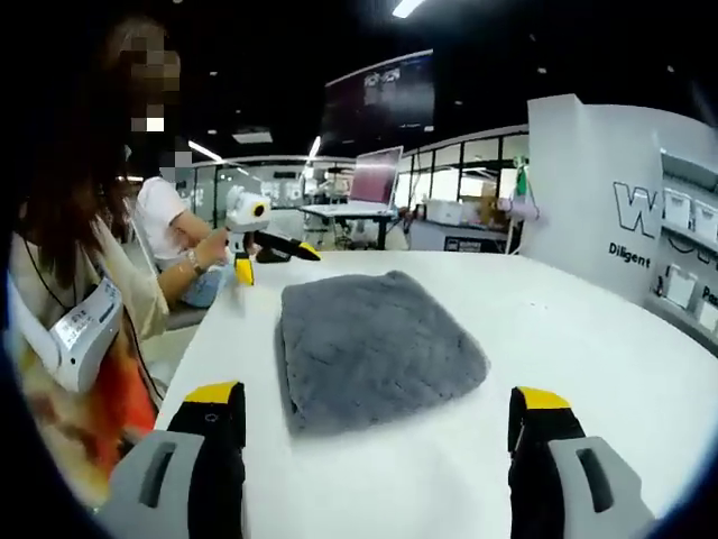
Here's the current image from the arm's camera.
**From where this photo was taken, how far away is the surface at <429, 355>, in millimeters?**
Around 195 millimeters.

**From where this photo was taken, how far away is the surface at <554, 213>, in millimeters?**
Around 1974 millimeters.

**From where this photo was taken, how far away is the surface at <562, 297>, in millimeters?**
Around 485 millimeters.

